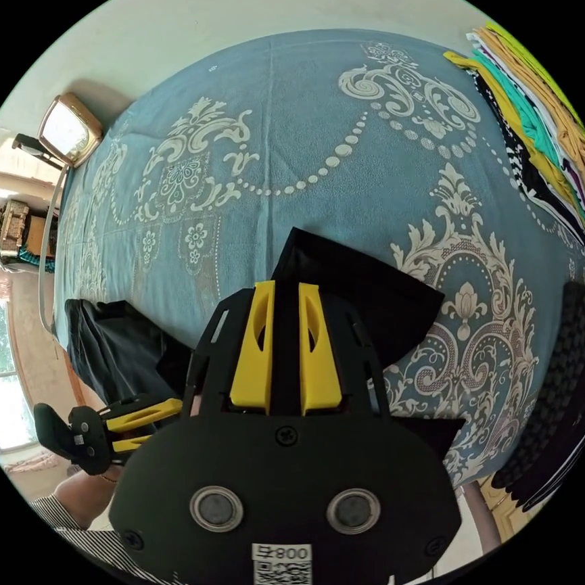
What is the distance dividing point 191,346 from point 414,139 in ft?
1.537

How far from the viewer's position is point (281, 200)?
23.8 centimetres

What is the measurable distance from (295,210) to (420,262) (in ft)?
0.558

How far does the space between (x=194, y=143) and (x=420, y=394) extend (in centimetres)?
56.6

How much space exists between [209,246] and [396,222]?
0.261 metres

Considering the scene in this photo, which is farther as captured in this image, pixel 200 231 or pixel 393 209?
pixel 200 231

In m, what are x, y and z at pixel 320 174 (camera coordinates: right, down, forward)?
(0.038, -0.157, 0.224)

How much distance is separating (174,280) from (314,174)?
274 mm

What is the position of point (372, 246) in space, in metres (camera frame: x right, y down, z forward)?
(0.096, -0.054, 0.211)

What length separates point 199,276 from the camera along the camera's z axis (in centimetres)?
26.9

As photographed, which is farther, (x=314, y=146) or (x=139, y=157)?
(x=139, y=157)

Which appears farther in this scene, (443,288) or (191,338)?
(191,338)

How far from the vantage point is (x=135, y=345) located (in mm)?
302

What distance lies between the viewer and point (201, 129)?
271 mm

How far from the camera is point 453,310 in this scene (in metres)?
0.186

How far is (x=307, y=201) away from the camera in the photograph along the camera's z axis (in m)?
0.229

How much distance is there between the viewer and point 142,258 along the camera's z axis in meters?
0.305

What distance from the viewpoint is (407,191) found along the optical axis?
0.644 ft

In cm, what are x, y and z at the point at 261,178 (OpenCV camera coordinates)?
(-4.5, -16.5, 24.5)

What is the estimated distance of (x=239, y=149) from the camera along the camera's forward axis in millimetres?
253

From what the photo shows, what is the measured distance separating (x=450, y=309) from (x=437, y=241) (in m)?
0.085
